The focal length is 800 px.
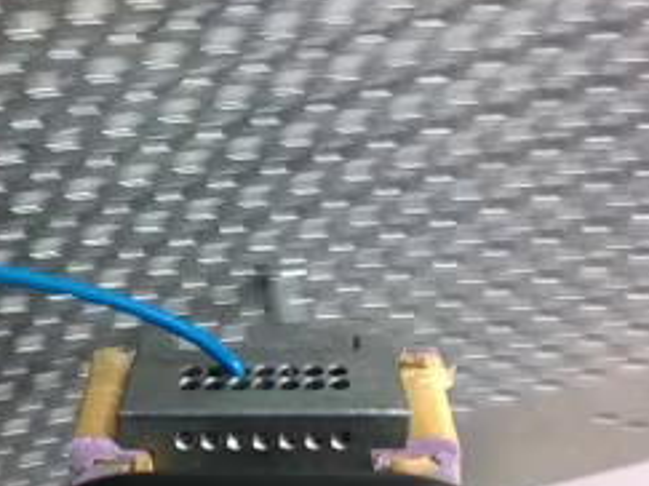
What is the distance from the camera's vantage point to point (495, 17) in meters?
0.280

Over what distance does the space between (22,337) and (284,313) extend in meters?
0.104

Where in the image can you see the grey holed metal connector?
(263, 428)

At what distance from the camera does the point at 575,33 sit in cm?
28.8

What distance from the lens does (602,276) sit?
344 millimetres

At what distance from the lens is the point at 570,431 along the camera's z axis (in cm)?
38.7

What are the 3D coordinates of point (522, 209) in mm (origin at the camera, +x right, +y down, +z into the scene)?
(76, -13, 321)

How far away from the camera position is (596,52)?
0.293m

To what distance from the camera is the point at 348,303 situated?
328 mm

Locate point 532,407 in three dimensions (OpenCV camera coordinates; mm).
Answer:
(95, 75, 375)

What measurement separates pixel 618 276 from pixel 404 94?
12.8 cm

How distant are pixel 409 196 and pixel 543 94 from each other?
5.9 centimetres

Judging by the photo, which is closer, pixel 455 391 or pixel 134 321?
pixel 134 321

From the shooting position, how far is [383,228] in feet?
1.029

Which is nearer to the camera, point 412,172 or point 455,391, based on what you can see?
point 412,172

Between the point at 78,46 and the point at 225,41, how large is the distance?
0.048 m

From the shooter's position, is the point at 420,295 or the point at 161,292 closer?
the point at 161,292

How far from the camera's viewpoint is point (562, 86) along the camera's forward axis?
11.71 inches
